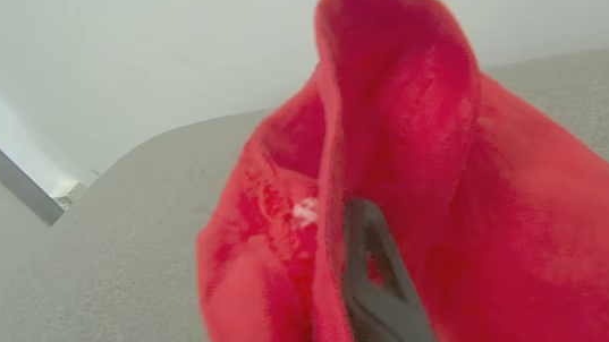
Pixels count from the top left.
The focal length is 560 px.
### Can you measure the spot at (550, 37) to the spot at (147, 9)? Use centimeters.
Roughly 49.7 centimeters.

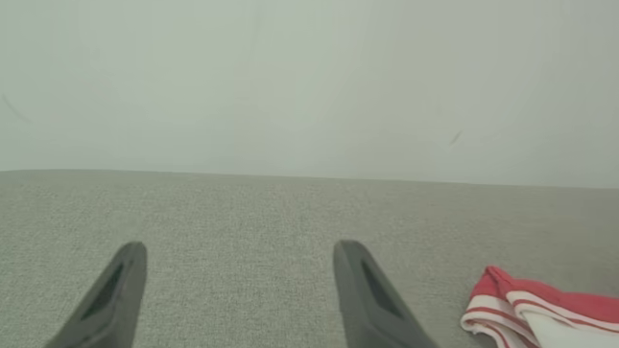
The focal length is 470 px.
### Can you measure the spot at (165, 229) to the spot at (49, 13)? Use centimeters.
Roughly 37.7 centimeters.

